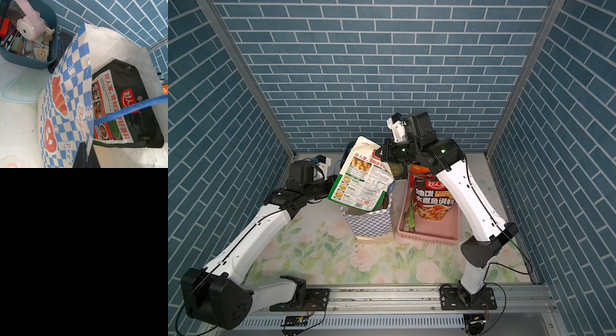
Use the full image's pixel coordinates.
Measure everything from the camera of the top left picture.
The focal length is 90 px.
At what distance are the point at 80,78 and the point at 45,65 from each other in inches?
10.24

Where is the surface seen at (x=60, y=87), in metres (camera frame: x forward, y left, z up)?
(0.121, 0.030, -0.005)

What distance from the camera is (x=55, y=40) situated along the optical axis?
351mm

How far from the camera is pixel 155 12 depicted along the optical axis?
46.2 centimetres

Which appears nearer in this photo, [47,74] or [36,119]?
[36,119]

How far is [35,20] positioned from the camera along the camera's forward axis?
30.0cm

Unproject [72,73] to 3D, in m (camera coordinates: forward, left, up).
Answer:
(0.098, 0.011, 0.010)

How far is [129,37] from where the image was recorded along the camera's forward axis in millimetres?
581

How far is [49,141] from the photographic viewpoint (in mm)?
157

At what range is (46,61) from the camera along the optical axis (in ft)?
1.069

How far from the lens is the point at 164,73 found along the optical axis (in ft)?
2.066

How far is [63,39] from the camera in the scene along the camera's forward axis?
427 mm

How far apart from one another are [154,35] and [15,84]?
773 millimetres

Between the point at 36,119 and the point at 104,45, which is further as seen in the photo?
the point at 36,119

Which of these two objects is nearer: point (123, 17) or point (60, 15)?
point (60, 15)

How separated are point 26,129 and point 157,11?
703 mm

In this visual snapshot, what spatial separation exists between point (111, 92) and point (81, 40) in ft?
0.442
